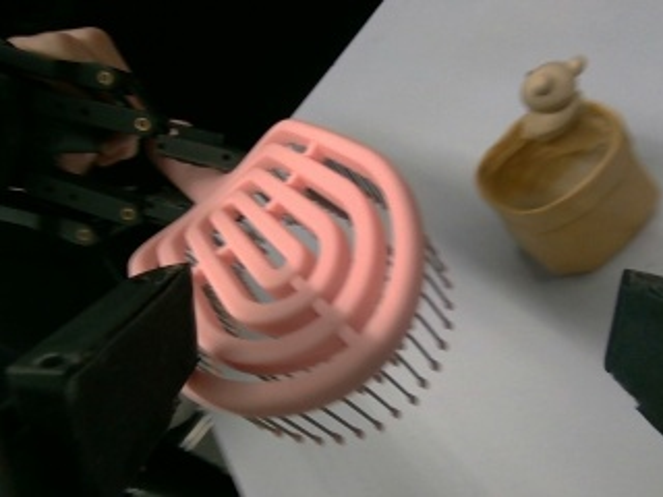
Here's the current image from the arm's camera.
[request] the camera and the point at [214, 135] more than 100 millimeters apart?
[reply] Yes.
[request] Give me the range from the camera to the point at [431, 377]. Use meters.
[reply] 0.293 meters.
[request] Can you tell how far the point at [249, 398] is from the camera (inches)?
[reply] 4.1 inches.
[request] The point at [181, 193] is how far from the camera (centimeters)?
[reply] 20.8 centimeters.
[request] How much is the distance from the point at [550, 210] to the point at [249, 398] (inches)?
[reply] 6.9 inches.
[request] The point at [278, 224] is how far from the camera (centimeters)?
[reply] 13.4 centimeters.
